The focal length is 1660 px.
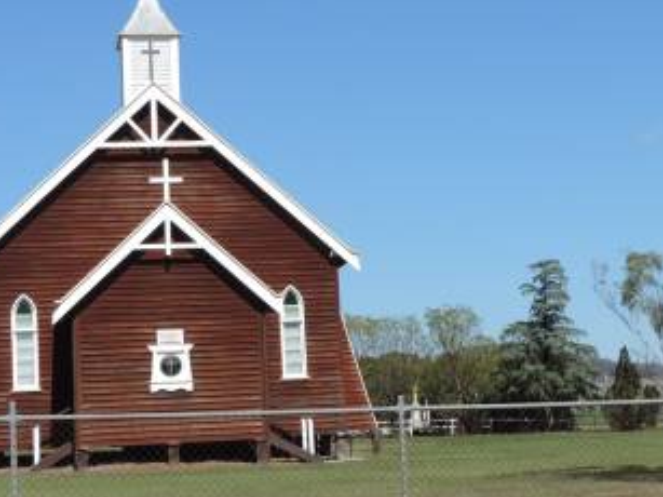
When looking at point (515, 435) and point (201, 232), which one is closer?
point (201, 232)

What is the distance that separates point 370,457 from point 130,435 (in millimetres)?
6372

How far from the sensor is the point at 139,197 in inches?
1625

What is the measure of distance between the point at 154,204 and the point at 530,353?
3013cm

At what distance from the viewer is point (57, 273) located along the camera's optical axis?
4092 centimetres

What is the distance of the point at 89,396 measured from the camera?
126 feet

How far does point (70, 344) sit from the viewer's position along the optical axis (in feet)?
131

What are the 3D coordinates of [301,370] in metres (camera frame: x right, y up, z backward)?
(-0.75, -3.03, -41.30)

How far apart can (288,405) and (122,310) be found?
4950 mm

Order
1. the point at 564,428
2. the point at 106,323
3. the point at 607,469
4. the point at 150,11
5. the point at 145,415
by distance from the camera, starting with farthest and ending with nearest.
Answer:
1. the point at 564,428
2. the point at 150,11
3. the point at 106,323
4. the point at 607,469
5. the point at 145,415

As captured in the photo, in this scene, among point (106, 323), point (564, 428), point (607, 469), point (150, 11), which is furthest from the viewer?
point (564, 428)

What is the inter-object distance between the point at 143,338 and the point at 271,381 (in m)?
3.67

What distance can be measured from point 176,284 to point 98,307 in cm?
189

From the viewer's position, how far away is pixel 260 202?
4178 cm

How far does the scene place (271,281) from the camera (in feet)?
136

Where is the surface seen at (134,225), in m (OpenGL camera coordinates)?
(-4.84, 0.56, -41.19)

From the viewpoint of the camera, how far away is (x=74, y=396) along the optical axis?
38393 mm

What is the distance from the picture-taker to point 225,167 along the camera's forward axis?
1641 inches

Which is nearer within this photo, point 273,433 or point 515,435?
point 273,433

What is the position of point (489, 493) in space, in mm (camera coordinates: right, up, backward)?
(2328, -3621, -24478)

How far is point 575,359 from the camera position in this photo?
224 feet

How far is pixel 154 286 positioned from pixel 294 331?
13.9ft
